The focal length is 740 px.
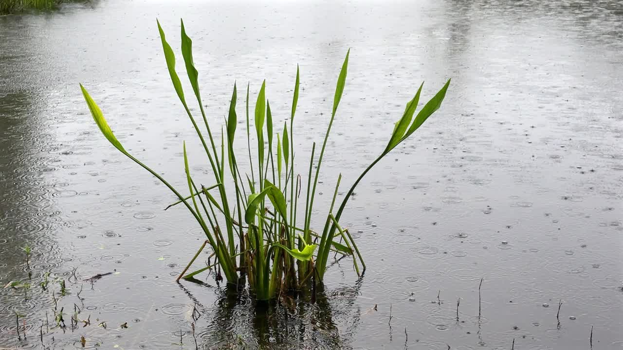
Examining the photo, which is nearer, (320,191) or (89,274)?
(89,274)

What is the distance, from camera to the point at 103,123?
8.48 feet

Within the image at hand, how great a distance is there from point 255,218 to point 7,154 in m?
2.53

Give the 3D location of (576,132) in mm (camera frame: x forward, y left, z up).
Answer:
(5656, -2019, 321)

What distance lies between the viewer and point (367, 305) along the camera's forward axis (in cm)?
307

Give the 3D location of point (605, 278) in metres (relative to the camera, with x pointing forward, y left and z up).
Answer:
(3.33, -1.32, -0.47)

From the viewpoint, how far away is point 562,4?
50.0 feet

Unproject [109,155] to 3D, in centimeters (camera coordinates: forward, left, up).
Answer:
(523, 142, 14)

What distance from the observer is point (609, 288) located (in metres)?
3.24

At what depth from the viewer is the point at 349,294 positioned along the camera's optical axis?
3.16m

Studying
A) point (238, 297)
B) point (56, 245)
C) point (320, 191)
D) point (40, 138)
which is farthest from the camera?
point (40, 138)

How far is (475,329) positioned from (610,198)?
73.9 inches

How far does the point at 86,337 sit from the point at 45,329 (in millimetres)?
175

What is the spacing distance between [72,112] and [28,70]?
224 centimetres

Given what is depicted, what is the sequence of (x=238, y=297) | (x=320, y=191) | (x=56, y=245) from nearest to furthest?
1. (x=238, y=297)
2. (x=56, y=245)
3. (x=320, y=191)

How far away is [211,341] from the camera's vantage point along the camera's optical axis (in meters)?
2.77

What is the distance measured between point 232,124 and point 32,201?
2086 mm

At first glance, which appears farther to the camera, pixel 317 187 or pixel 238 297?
pixel 317 187

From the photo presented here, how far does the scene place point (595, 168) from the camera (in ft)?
15.9

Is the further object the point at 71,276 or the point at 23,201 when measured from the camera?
the point at 23,201

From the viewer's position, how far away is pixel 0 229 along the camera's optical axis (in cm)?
387

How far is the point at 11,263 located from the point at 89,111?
3.26 meters

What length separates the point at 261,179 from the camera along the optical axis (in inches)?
115
